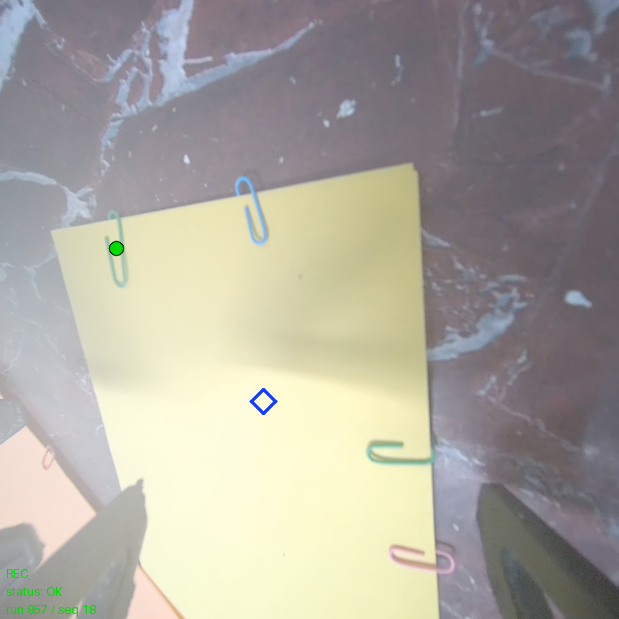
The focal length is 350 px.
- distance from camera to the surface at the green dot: 14.0 centimeters
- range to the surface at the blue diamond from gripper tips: 4.3 centimeters
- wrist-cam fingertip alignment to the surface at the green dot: Left 7.9 centimeters; up 4.4 centimeters
